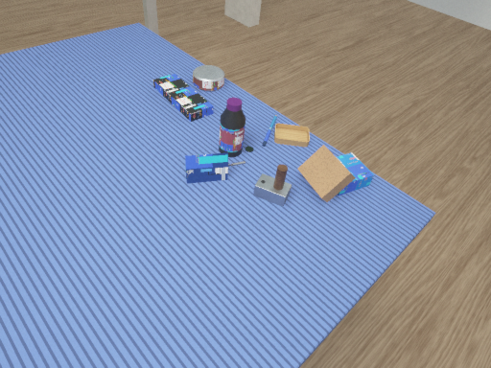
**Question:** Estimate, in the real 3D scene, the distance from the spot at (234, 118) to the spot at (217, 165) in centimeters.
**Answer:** 9.9

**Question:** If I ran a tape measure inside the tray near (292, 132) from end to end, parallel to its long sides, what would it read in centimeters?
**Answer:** 7.6

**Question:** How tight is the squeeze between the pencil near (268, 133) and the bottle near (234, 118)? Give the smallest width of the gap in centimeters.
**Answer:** 4.7

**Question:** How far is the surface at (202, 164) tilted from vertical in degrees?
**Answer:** 15

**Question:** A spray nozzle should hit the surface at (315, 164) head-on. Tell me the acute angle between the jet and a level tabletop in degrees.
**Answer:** 45

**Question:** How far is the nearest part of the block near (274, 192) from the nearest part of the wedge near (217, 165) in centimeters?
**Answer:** 6.2

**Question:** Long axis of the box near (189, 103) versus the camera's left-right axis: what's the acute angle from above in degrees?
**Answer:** 51

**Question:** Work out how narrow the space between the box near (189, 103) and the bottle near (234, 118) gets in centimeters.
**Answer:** 10.4

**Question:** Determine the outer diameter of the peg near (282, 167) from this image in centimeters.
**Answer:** 1.9

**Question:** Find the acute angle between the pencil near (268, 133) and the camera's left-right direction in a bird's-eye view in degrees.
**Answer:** 74

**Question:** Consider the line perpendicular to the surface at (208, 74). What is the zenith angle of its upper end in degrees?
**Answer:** 1

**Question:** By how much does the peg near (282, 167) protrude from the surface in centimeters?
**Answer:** 4.9

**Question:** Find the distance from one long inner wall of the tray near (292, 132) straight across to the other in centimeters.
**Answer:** 5.6

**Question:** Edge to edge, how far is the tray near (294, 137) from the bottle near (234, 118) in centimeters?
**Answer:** 8.1

